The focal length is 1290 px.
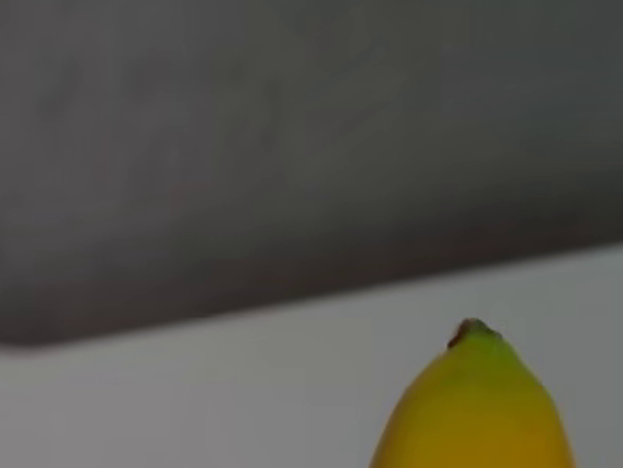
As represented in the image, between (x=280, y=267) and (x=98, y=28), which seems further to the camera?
(x=280, y=267)

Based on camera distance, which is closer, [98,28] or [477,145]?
[98,28]

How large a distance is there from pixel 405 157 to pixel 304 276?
0.073m

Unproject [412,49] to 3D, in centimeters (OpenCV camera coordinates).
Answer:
(4.1, -7.7, 55.4)

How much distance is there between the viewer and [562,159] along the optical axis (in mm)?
616

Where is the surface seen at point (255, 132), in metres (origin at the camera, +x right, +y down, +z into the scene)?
(-0.024, -0.043, 0.553)

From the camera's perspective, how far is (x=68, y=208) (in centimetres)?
54.3

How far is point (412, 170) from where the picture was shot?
1.941ft

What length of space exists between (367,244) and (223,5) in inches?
5.79

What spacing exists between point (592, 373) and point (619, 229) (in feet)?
0.422

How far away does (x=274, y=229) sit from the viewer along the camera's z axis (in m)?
0.586

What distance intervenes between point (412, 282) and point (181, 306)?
115mm

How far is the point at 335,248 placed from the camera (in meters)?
0.604

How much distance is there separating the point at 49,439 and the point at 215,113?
0.498 feet

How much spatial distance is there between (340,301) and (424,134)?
0.271 ft

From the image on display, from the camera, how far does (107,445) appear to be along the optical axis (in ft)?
1.634

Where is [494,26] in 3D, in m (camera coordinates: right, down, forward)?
(0.076, -0.087, 0.561)

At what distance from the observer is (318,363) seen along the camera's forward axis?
21.41 inches

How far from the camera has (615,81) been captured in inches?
23.54

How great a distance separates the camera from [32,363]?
538mm

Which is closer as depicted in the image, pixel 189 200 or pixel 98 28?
pixel 98 28
